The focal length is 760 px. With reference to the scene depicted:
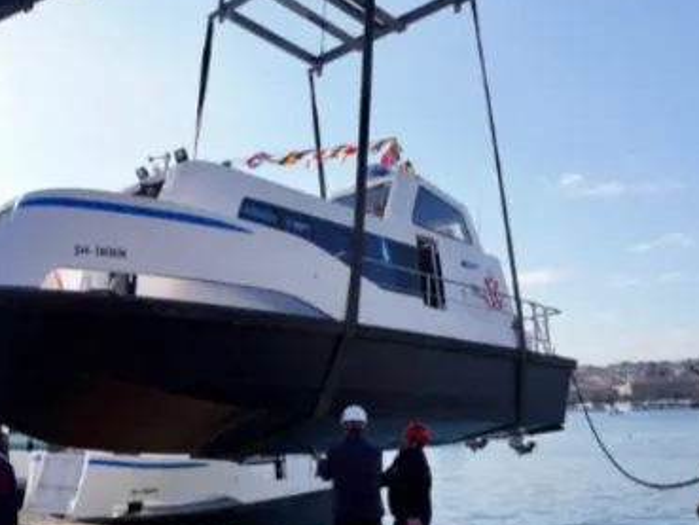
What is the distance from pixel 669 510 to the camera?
2105 cm

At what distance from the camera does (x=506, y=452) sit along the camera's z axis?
61.4 meters

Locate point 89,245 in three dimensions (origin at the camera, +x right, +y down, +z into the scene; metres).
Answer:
(-1.93, -0.13, 5.47)

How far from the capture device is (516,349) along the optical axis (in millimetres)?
9413

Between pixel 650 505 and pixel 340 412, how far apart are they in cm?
1835

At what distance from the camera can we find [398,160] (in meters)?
10.7

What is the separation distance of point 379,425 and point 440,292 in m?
1.87

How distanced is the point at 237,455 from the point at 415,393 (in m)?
1.90

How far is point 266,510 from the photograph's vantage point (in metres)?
13.4

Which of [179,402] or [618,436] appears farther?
[618,436]

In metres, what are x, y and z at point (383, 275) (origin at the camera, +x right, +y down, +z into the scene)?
(0.34, 0.15, 8.10)

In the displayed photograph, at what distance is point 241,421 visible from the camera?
6.56 meters

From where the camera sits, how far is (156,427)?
245 inches

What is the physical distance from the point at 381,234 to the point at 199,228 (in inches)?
110

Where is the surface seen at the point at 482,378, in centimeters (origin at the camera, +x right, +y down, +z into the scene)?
(146, 131, 876)

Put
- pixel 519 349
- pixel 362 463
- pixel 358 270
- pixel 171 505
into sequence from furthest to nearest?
pixel 171 505, pixel 519 349, pixel 358 270, pixel 362 463

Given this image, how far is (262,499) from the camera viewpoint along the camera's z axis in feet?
43.5

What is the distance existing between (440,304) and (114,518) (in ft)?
21.8

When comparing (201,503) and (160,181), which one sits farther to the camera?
(201,503)

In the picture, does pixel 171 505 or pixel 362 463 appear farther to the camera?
pixel 171 505

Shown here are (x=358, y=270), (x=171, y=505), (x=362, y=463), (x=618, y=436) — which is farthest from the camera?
(x=618, y=436)

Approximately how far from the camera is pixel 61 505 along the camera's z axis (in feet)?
38.9

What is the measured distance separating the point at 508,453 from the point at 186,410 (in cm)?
5466
